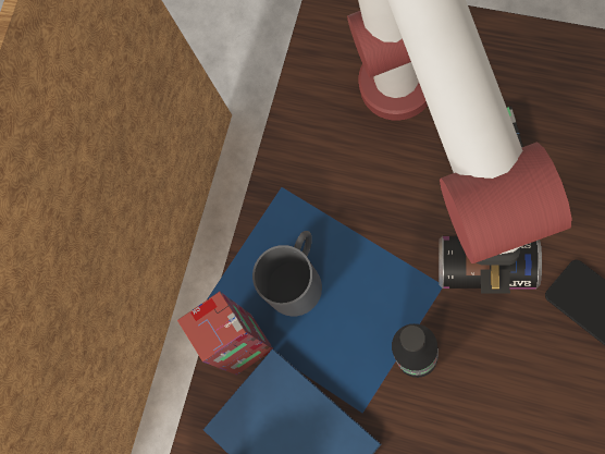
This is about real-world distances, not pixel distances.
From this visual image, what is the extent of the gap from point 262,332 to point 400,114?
1.286ft

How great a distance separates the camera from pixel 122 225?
1.863m

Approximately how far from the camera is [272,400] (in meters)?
1.331

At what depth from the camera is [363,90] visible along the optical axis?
1.420 m

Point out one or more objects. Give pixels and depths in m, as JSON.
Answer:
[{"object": "mug", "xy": [288, 278], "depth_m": 1.399}, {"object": "phone", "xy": [604, 311], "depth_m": 1.318}, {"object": "box", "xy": [224, 334], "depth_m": 1.182}]

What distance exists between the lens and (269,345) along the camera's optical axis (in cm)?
135.2

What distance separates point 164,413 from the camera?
7.383 feet

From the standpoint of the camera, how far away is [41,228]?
5.018 feet

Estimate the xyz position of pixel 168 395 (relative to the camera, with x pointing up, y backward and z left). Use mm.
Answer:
(-416, -2260, 331)

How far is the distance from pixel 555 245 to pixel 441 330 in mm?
208

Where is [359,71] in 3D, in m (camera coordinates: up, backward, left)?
(0.241, -1.433, -0.088)

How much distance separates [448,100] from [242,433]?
0.656m

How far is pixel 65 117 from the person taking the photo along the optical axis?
1523 millimetres

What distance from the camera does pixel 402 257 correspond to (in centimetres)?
138.6

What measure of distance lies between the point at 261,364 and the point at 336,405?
125mm
